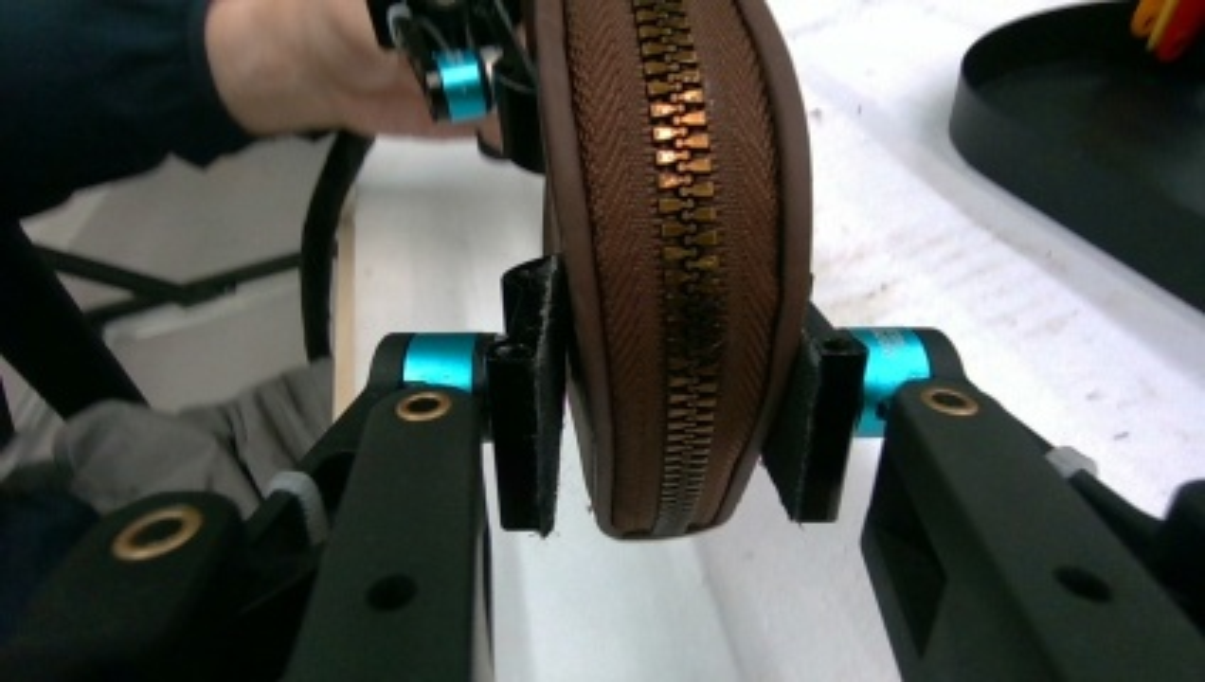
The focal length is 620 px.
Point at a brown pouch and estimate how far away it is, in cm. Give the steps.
Location: (672, 106)
Endpoints: (566, 271), (807, 256)
Span in the image = sqrt((807 - 566)^2 + (271 - 256)^2) = 241 px
Physical span: about 3.3 cm
Distance from the camera = focal length * physical span / span in the image = 620 * 3.3 / 241 = 8.5 cm
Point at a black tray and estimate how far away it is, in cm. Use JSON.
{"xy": [1078, 123], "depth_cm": 28.6}
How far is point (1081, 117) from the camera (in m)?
0.289
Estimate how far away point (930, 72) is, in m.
0.349
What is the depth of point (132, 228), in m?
2.156
